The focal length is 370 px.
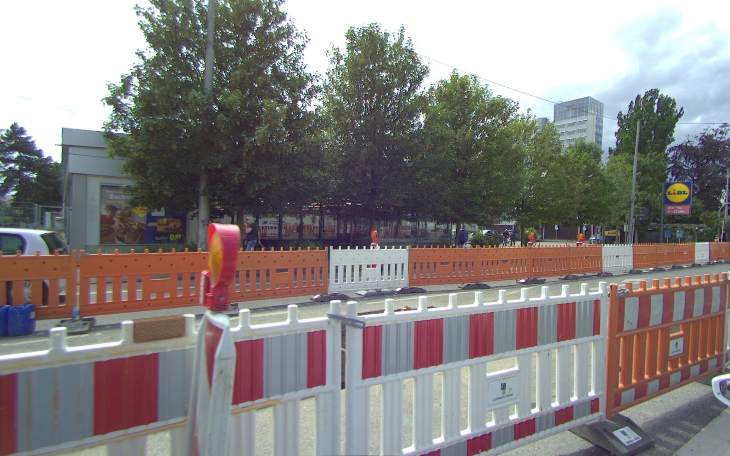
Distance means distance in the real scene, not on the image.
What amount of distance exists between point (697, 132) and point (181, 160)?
89.2 meters

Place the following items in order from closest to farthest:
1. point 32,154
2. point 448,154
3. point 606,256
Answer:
point 606,256, point 448,154, point 32,154

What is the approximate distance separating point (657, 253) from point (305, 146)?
15.6 metres

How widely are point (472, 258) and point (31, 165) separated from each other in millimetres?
87617

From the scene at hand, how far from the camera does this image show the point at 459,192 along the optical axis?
20.0 metres

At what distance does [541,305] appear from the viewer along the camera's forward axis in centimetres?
770

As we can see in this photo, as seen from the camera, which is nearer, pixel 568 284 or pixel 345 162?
pixel 568 284

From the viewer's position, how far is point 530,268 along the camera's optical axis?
11888mm

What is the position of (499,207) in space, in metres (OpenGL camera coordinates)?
(8.25, 1.42, -23.44)

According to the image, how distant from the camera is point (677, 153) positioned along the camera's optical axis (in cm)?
6991

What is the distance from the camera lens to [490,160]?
19.6 meters

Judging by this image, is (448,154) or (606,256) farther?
(448,154)

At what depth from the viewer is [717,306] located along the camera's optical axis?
3.82 metres

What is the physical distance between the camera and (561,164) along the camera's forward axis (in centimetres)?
2523

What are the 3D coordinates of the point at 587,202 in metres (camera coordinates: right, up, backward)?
(16.34, 2.01, -27.83)

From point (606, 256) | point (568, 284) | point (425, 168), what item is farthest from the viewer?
point (425, 168)

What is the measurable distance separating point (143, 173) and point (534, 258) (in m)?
13.7

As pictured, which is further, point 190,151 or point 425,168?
point 425,168

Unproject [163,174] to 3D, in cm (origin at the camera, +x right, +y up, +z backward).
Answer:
(-669, 177, -1226)

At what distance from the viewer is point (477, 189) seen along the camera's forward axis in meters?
21.8

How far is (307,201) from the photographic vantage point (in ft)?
45.1

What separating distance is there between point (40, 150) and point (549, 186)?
3487 inches

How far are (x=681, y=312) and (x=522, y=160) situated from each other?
2240 centimetres
